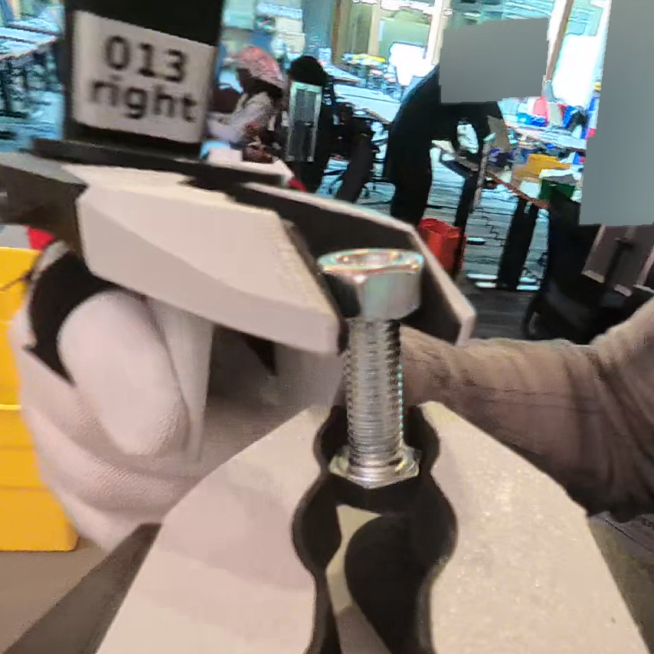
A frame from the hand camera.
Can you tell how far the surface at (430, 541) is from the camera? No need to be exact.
4 inches.
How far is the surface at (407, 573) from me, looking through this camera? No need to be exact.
13 inches.
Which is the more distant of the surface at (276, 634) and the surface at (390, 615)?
The surface at (390, 615).
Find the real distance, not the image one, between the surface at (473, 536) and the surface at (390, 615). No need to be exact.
10 inches.
